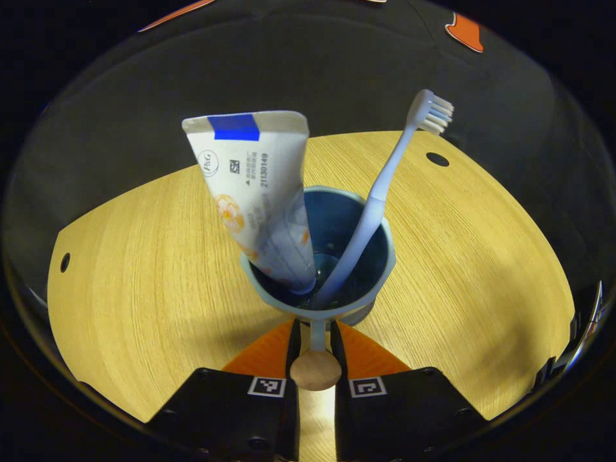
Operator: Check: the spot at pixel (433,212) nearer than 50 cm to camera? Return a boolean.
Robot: True
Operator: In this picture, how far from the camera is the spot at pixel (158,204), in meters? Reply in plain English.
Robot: The camera sees the spot at pixel (158,204) at a depth of 0.317 m.
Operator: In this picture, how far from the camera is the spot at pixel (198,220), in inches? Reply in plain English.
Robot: Relative to the camera, the spot at pixel (198,220) sits at a depth of 11.6 in.
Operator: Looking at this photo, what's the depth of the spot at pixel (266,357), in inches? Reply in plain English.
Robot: Looking through the camera, the spot at pixel (266,357) is about 3.5 in away.
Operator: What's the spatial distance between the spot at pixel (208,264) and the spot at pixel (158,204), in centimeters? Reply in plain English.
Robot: The distance separating the spot at pixel (208,264) and the spot at pixel (158,204) is roughly 20.0 cm.
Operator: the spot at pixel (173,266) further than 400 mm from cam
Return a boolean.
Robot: False
